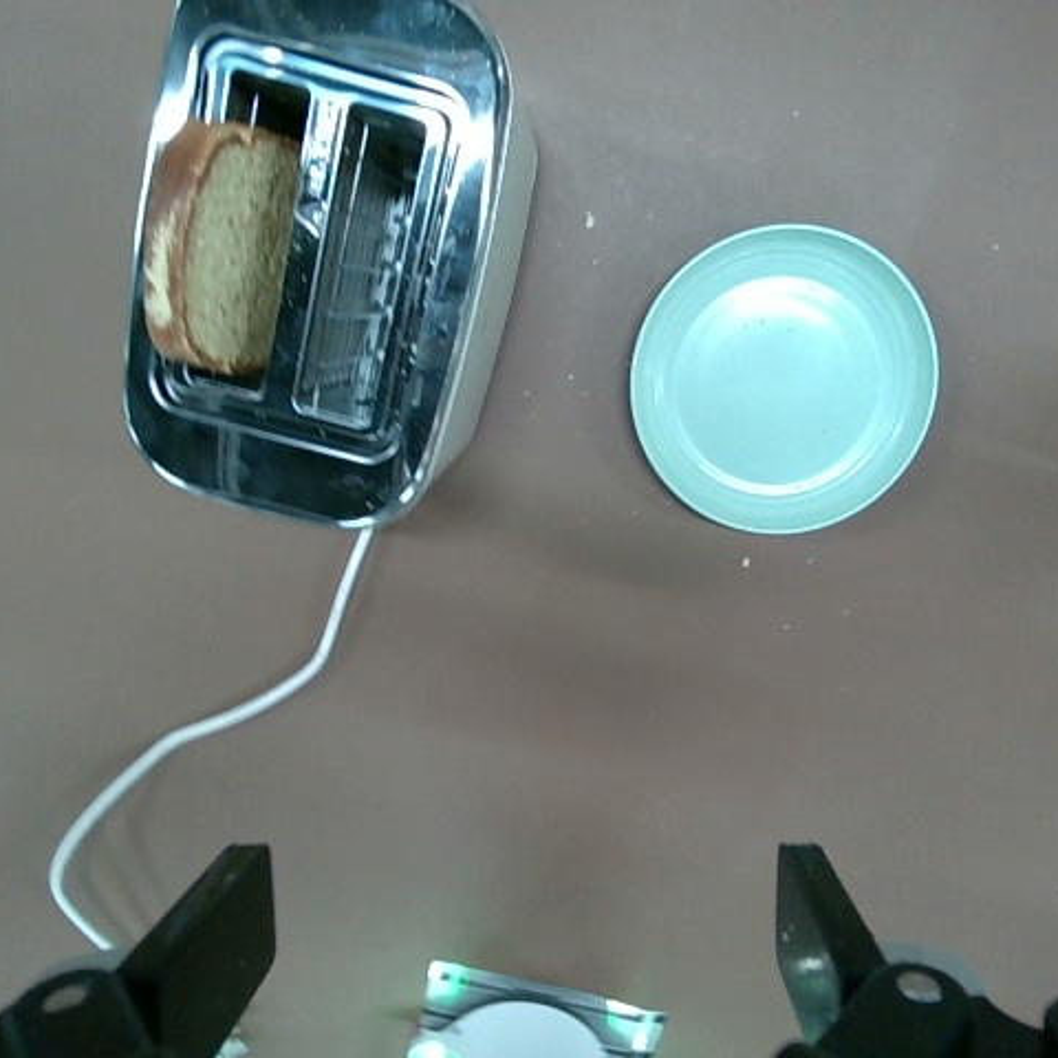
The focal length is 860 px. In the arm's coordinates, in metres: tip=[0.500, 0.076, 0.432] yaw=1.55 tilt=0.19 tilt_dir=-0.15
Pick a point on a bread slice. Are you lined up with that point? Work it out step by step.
Bread slice: at (225, 181)
Going straight down, the gripper lands at: (583, 452)
Gap right in the picture ≈ -0.139 m
Gap up in the picture ≈ 0.152 m
Picture right, in the arm's axes = (cos(yaw), sin(yaw)) = (cos(1.55), sin(1.55)) = (0.021, 1.000)
Picture up, in the arm's axes = (-sin(yaw), cos(yaw)) = (-1.000, 0.021)
Move = gap right × picture right + gap up × picture up = -0.139 × (0.021, 1.000) + 0.152 × (-1.000, 0.021) = (-0.155, -0.136) m
Goal = tip + move = (0.500, 0.076) + (-0.155, -0.136) = (0.345, -0.060) m
Length of the move = √((-0.155)² + (-0.136)²) = 0.206 m
Lined up (within 0.02 m)? 0.206 ≥ 0.02, so no
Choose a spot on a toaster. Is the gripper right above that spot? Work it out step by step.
Toaster: at (391, 93)
Going straight down, the gripper lands at: (583, 452)
Gap right in the picture ≈ -0.075 m
Gap up in the picture ≈ 0.188 m
Picture right, in the arm's axes = (cos(yaw), sin(yaw)) = (cos(1.55), sin(1.55)) = (0.021, 1.000)
Picture up, in the arm's axes = (-sin(yaw), cos(yaw)) = (-1.000, 0.021)
Move = gap right × picture right + gap up × picture up = -0.075 × (0.021, 1.000) + 0.188 × (-1.000, 0.021) = (-0.190, -0.071) m
Goal = tip + move = (0.500, 0.076) + (-0.190, -0.071) = (0.310, 0.005) m
Length of the move = √((-0.190)² + (-0.071)²) = 0.203 m
Lined up (within 0.02 m)? 0.203 ≥ 0.02, so no
